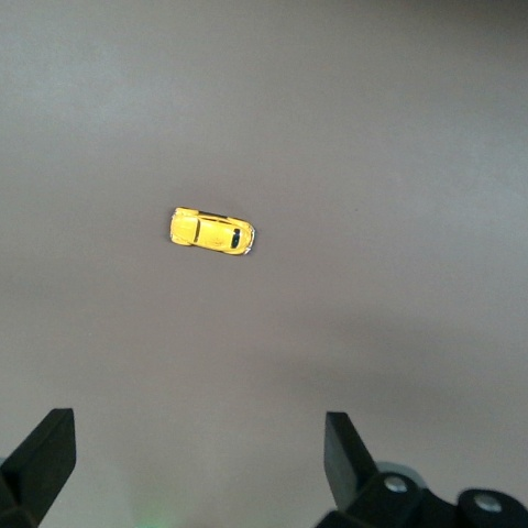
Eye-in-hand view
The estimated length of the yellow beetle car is 11.0 cm.
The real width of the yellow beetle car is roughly 4.4 cm.
